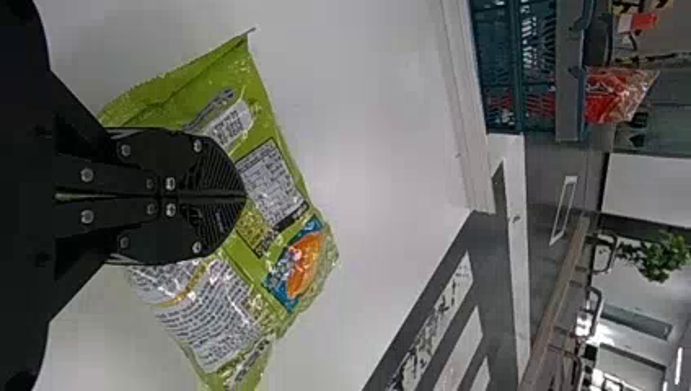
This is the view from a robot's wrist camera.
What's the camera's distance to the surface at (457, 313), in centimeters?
Roughly 284.6 centimeters
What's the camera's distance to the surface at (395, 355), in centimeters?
Roughly 216.8 centimeters
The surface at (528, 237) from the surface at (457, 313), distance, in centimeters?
Roughly 193.4 centimeters
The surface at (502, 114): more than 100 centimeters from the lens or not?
No
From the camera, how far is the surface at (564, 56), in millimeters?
Roughly 477 millimeters
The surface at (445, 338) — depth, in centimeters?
Roughly 275.4 centimeters
